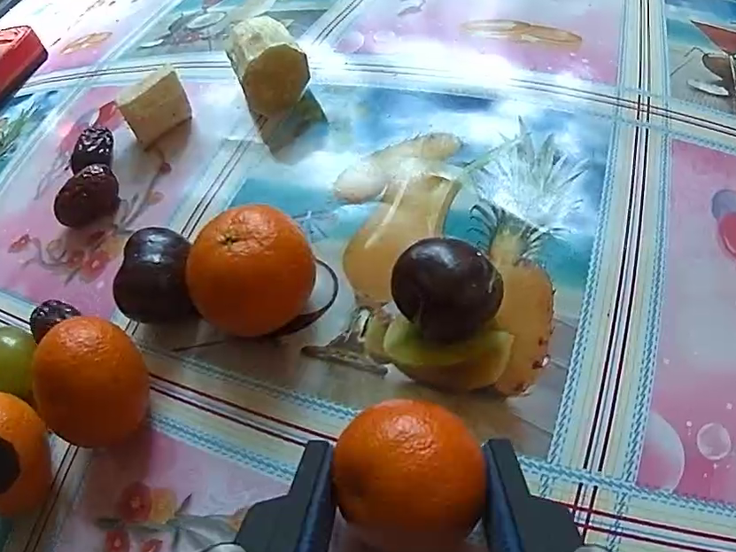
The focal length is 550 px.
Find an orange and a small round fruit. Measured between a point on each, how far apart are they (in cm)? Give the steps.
Orange: pixel (408, 467), depth ≈ 9.9 cm
Small round fruit: pixel (447, 287), depth ≈ 13.0 cm
Offset in the image plane ≈ 3.7 cm
Depth offset = 13.0 − 9.9 = 3.1 cm
Total distance = √(offset in the image plane² + depth offset²) = √(3.7² + 3.1²) = 4.8 cm
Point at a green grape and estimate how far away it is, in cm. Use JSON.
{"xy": [4, 355], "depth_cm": 14.5}
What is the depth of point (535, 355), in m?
0.141
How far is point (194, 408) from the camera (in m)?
0.148
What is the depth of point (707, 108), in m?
0.181
